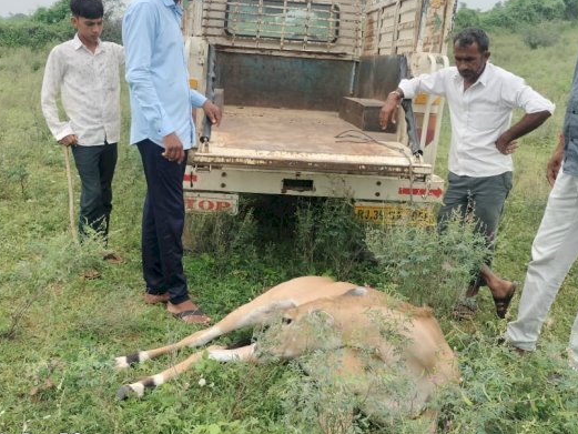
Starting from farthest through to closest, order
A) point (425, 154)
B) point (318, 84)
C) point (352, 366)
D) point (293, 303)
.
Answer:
point (318, 84)
point (425, 154)
point (293, 303)
point (352, 366)

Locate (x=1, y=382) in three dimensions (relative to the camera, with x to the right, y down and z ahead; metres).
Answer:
(-1.32, 0.76, 2.58)

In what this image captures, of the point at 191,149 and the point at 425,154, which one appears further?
the point at 425,154

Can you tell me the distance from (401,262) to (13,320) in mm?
2076

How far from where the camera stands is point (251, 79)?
6.26 metres

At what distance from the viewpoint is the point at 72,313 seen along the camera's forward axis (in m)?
3.25

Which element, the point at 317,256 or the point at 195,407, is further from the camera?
the point at 317,256

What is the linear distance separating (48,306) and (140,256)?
1010 mm

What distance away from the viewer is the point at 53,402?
2461mm

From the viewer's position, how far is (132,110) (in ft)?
10.6

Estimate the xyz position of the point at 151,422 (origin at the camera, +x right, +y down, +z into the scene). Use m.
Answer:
(-0.57, 0.85, 2.40)

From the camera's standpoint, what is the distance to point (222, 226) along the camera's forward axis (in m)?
4.31

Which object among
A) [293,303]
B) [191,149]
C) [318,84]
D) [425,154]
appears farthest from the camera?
[318,84]

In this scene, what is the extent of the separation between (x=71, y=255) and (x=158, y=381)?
2.83ft

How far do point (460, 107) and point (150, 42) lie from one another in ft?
6.18

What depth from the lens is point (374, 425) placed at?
2.47 m

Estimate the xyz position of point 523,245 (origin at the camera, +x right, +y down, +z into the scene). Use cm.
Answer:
(201, 24, 507)

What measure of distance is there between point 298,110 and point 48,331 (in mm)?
4034

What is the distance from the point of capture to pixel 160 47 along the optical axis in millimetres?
3126

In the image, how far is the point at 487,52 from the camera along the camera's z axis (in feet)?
11.1

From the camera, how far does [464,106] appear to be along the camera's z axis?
3472 millimetres

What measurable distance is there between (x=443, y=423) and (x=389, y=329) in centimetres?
47

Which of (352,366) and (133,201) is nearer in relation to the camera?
(352,366)
